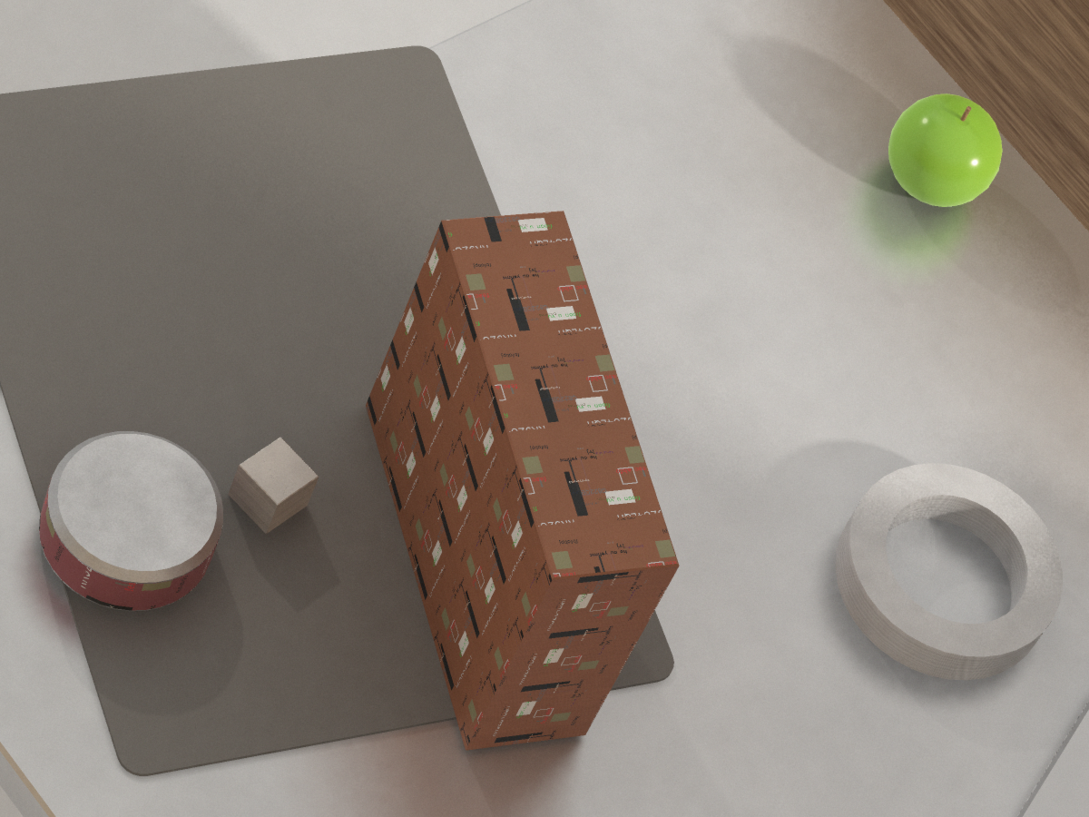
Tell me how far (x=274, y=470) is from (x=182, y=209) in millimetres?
178

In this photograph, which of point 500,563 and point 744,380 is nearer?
point 500,563

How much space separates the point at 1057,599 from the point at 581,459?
32.7 centimetres

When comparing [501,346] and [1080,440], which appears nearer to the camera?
[501,346]

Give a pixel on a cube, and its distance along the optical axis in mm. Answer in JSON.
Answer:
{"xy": [273, 485], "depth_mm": 2028}

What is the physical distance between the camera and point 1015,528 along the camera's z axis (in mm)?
2138

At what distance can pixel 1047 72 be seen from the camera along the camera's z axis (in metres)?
2.429

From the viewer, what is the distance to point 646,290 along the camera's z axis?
219.1cm

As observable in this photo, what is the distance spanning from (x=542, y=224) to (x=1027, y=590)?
0.333 meters

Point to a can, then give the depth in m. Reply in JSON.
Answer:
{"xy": [131, 521], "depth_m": 1.987}

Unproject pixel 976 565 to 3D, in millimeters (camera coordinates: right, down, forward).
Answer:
(222, 81, 2149)

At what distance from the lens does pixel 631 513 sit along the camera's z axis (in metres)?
1.906

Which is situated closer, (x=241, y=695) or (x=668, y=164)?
(x=241, y=695)

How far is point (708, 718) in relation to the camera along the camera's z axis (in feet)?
6.745

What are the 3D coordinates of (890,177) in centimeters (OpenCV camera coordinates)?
(18.9, -12.6, 227.7)

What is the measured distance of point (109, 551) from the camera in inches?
77.76

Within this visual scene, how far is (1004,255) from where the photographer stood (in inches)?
89.28

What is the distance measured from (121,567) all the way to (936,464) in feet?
1.445

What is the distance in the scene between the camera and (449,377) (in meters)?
1.980
